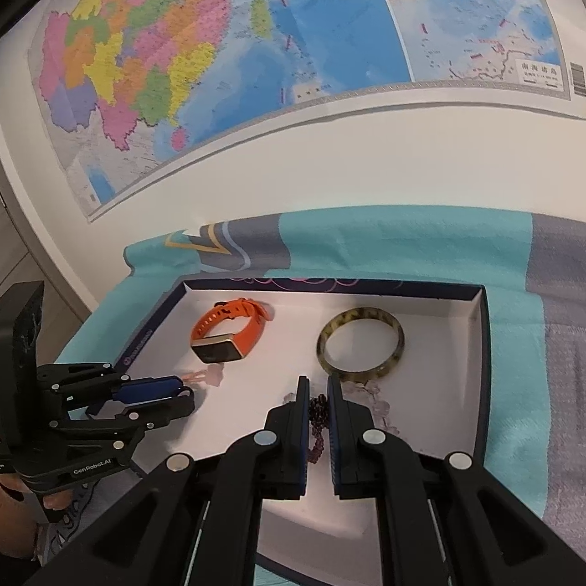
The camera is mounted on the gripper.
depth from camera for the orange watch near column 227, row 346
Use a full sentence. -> The orange watch near column 227, row 346 appears at a camera distance of 209 mm.
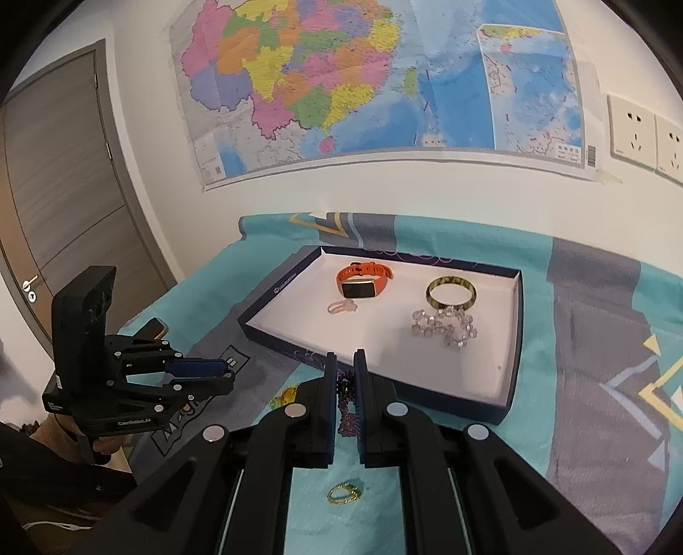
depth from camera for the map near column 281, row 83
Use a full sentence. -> The map near column 281, row 83 appears at a camera distance of 360 mm.
